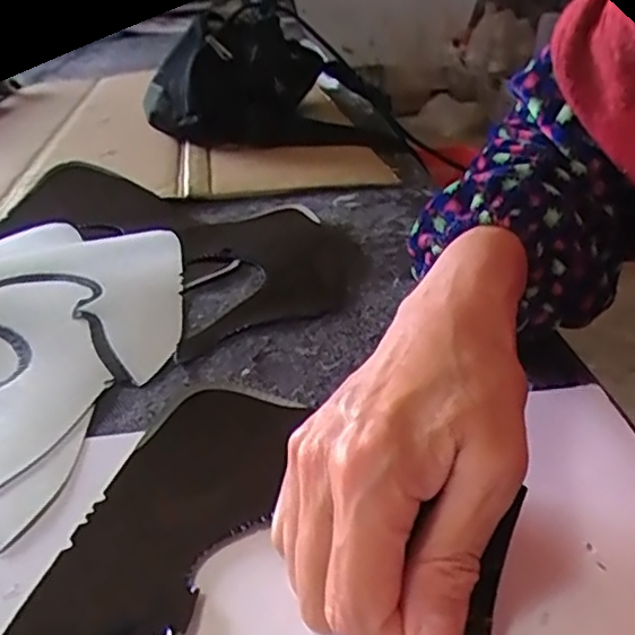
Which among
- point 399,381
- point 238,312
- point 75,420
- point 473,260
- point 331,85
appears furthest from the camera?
point 331,85

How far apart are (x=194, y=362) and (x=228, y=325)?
38mm

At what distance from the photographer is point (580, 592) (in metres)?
0.219

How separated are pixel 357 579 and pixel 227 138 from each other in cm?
57.3

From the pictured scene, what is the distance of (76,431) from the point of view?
306 millimetres

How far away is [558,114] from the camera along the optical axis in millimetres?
341

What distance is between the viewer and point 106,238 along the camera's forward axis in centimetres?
50.5

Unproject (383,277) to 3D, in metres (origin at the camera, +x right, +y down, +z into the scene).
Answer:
(0.043, -0.026, 0.432)

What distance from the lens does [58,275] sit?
0.445 m

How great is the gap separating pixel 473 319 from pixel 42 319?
27.8cm

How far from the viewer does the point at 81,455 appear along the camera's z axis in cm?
29.5

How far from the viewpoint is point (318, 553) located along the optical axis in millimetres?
200

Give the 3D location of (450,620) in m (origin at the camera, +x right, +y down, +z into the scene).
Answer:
(0.038, 0.086, 0.188)

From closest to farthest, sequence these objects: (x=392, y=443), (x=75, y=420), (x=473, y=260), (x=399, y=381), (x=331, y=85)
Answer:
(x=392, y=443)
(x=399, y=381)
(x=473, y=260)
(x=75, y=420)
(x=331, y=85)

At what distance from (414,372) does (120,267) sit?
296mm

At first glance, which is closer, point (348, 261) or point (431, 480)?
point (431, 480)

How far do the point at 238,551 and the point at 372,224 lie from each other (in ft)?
1.031

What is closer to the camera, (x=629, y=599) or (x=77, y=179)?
(x=629, y=599)

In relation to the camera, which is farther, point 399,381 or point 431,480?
point 399,381

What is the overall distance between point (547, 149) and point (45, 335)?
11.44 inches

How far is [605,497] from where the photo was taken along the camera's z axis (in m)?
0.254

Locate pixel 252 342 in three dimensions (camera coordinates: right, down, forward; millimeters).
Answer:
(-36, 14, 369)

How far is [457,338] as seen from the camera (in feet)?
0.711
